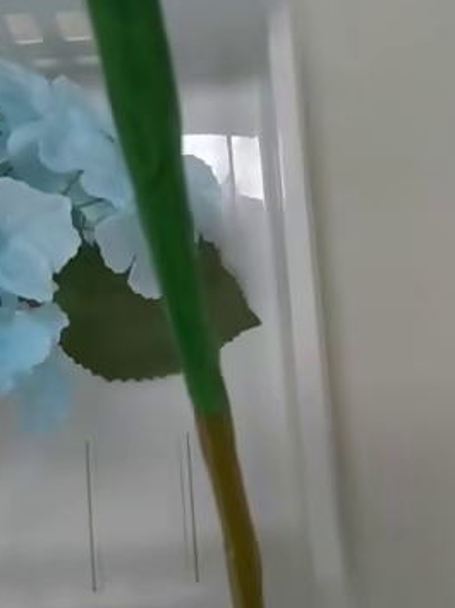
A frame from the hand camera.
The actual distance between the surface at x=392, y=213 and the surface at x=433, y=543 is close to 17.8 cm.
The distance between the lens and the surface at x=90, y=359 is 35.2 cm.
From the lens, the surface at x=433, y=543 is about 34.2 cm away.
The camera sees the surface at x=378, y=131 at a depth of 37.7 cm.
